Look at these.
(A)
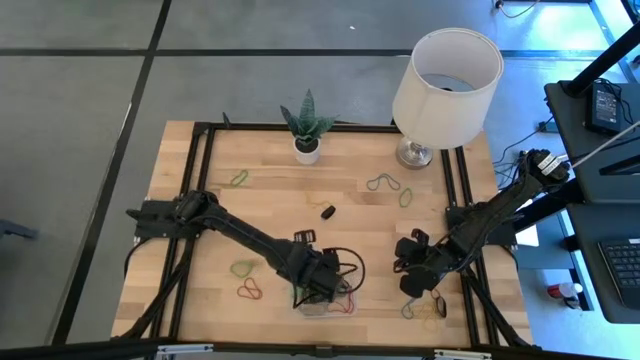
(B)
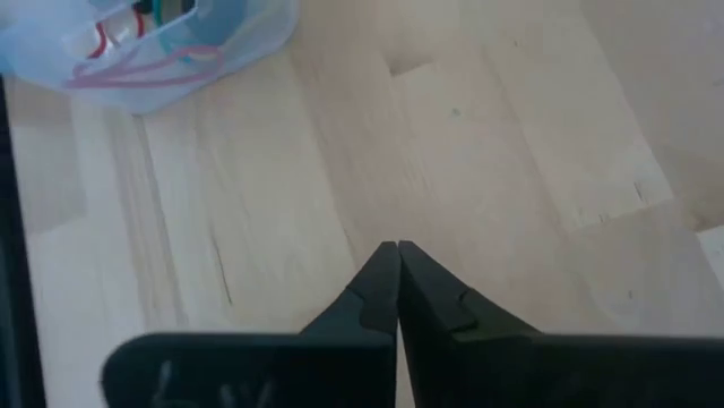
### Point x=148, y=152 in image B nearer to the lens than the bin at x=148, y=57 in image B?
No.

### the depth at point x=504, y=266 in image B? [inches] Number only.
6.4

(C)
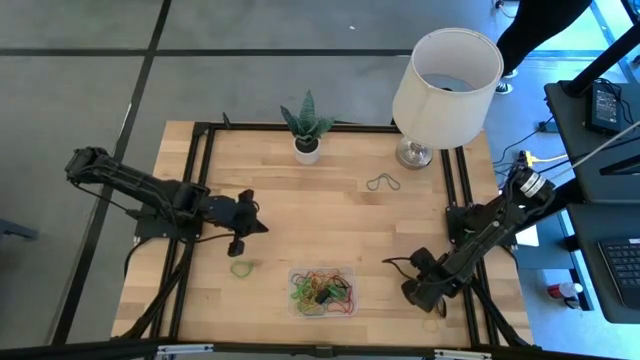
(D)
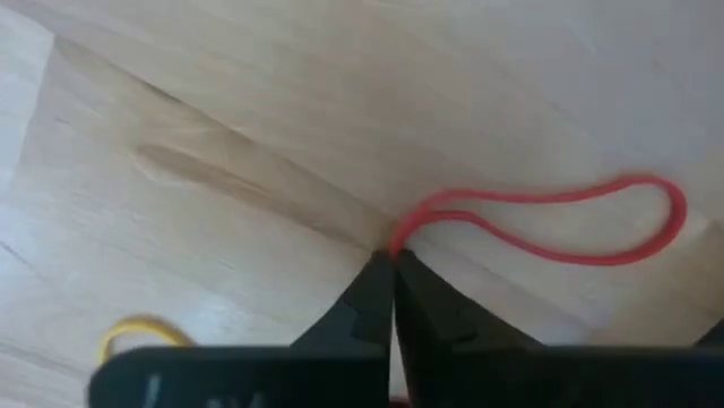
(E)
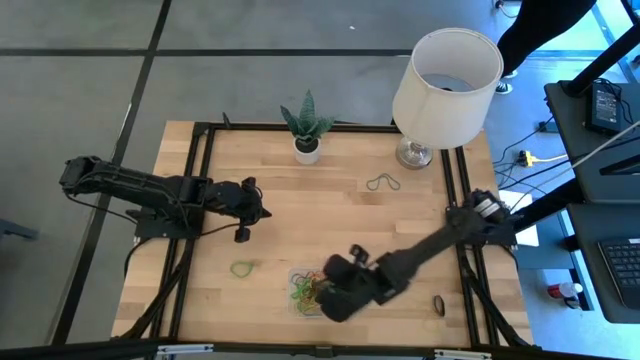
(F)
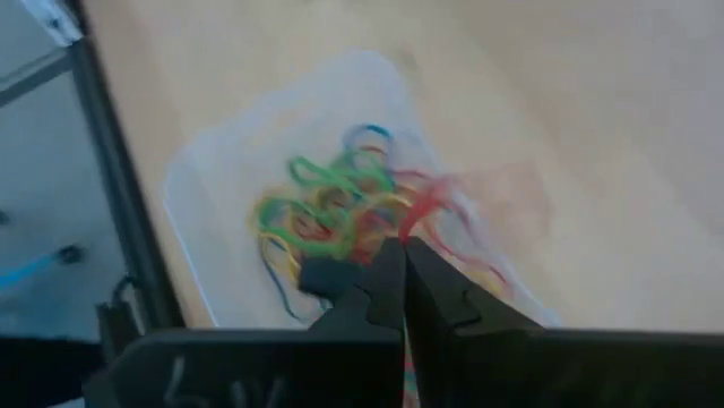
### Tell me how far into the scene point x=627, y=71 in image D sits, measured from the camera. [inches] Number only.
3.3

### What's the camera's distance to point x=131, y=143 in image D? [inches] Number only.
3.3

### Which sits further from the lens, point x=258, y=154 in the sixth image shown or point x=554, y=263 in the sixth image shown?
point x=258, y=154 in the sixth image shown

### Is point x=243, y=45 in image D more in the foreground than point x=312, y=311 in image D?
Yes.

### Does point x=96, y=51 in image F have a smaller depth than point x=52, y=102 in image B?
No.

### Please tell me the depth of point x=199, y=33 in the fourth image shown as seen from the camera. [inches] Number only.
3.0

